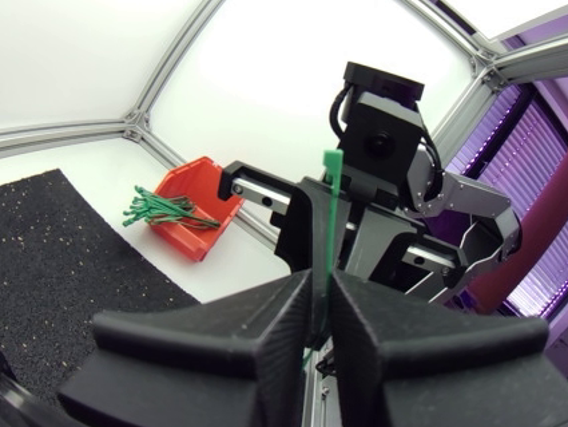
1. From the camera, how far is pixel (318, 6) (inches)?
25.8 in.
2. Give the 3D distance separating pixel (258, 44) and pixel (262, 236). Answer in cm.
51.4 cm.
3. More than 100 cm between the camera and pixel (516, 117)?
Yes.
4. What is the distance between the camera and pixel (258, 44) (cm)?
70.9 cm.
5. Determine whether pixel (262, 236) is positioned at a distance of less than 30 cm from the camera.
No.
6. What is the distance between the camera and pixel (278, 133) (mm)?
772 mm.
